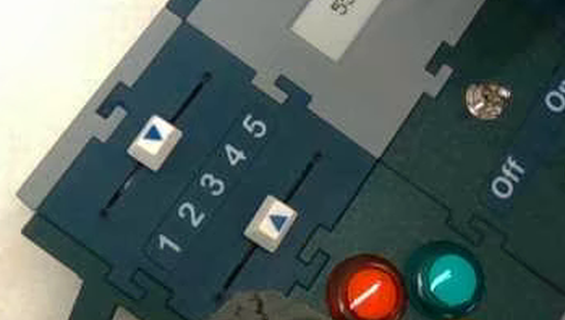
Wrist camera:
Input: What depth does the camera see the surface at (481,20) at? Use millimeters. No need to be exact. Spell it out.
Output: three hundred twenty-three millimetres
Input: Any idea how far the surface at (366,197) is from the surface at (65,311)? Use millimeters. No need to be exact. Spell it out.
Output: one hundred sixty-three millimetres
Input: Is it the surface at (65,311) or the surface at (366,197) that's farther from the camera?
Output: the surface at (65,311)
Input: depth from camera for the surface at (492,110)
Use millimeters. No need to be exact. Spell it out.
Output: three hundred fourteen millimetres
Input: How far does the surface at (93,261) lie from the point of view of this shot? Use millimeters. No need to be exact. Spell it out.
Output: two hundred sixty-six millimetres
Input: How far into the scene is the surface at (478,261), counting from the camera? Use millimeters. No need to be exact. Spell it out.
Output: two hundred ninety-eight millimetres
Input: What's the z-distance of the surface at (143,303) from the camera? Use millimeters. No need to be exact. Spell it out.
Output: two hundred sixty-seven millimetres
